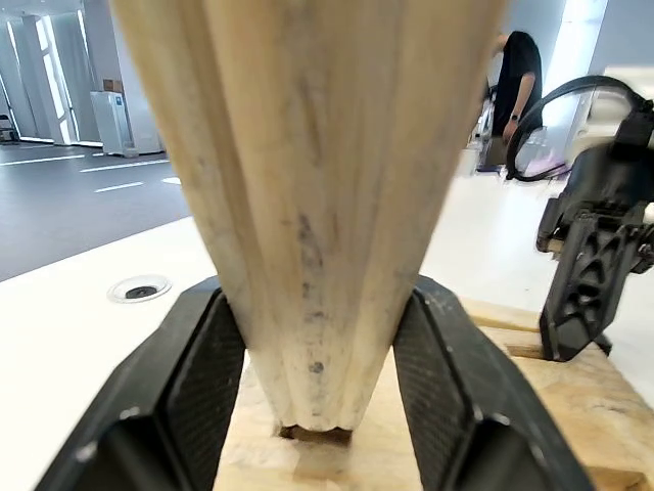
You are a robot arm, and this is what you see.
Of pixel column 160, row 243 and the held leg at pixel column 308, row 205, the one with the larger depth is pixel column 160, row 243.
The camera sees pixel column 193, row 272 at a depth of 34 cm.
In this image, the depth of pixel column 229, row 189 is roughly 5 cm.
